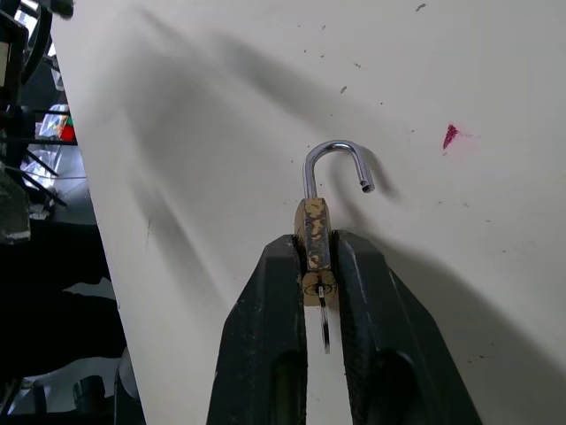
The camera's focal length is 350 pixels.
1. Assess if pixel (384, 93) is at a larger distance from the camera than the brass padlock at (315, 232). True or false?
true
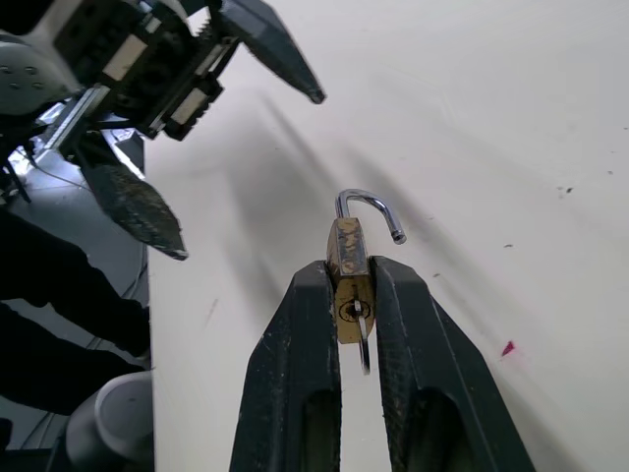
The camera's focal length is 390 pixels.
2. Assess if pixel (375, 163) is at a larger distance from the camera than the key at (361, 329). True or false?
true
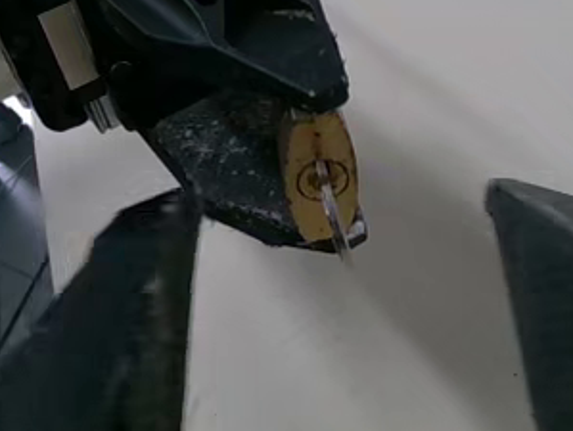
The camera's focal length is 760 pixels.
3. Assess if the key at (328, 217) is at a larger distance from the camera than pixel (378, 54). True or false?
false
